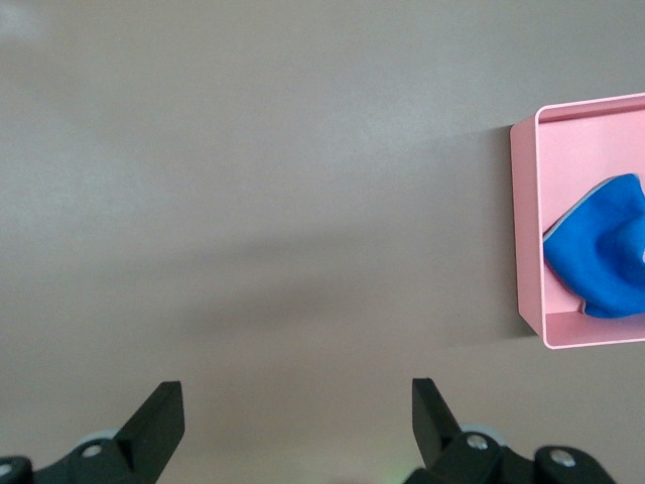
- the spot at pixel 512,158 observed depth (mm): 582
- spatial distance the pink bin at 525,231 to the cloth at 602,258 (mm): 132
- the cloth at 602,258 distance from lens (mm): 576
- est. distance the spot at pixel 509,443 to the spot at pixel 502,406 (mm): 71
